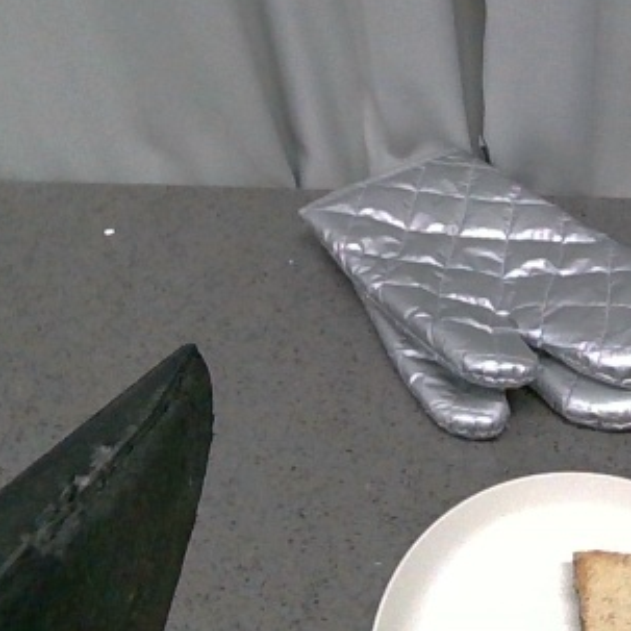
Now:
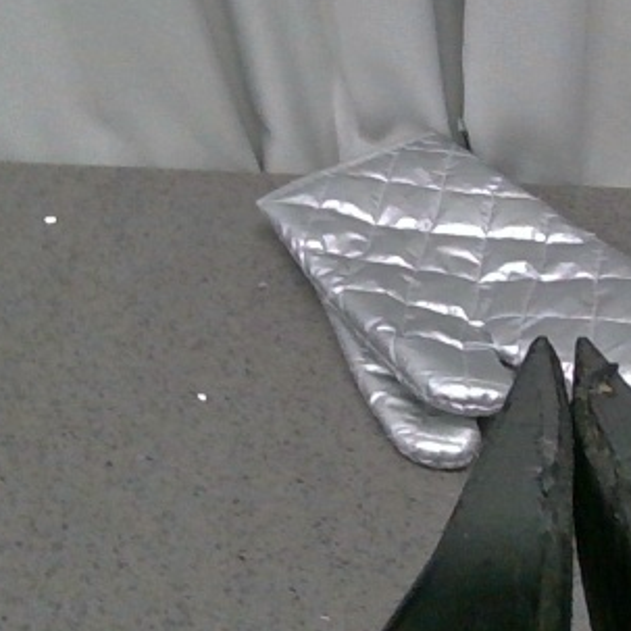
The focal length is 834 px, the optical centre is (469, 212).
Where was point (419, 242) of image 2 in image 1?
[448, 244]
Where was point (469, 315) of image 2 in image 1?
[495, 306]
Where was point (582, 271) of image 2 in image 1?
[596, 266]
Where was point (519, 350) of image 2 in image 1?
[542, 334]
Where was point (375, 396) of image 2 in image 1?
[414, 377]
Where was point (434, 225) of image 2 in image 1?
[460, 230]
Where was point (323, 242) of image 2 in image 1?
[362, 245]
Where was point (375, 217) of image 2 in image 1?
[407, 223]
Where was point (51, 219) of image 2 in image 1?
[109, 231]
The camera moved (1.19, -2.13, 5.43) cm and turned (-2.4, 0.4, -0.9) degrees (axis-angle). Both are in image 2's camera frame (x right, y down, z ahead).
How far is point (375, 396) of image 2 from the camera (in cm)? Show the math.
Same point in image 1: (414, 377)
Lens distortion: small
Corrected for the turn = (414, 377) rotated by (2.4, -0.4, 0.9) degrees = (406, 340)
Shift in y = 340 − 396 = -56 px
Pixels from centre = 340 − 212 = 128 px
Depth = (focal length × move down − pixels from centre × move ahead) ÷ shift = (834 × (-2.13) − 128 × 5.43) ÷ (-56) = (-1776.42 − 695.04) ÷ (-56) = -2471.46 ÷ (-56) = 44.1 cm
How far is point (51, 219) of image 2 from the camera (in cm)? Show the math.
Same point in image 1: (109, 231)
Lens distortion: small
Corrected for the turn = (109, 231) rotated by (2.4, -0.4, 0.9) degrees = (102, 190)
Shift in x = 102 − 51 = 51 px
Pixels from centre = 102 − 469 = -367 px
Depth = (focal length × move right − pixels from centre × move ahead) ÷ shift = (834 × 1.19 − (-367) × 5.43) ÷ 51 = (992.46 − (-1992.81)) ÷ 51 = 2985.27 ÷ 51 = 58.5 cm
